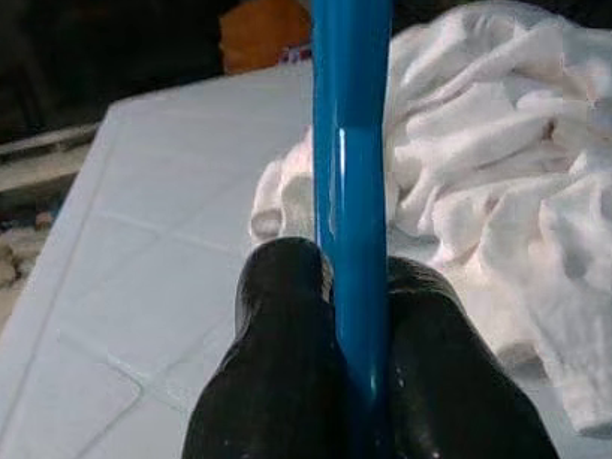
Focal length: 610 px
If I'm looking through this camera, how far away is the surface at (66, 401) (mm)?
284 mm.
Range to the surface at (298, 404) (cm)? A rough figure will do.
6 cm.
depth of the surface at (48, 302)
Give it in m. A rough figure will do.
0.37 m.
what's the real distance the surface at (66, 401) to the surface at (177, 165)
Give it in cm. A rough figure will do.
31 cm.
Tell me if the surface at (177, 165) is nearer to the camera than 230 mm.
No.
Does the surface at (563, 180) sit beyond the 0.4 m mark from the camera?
No.
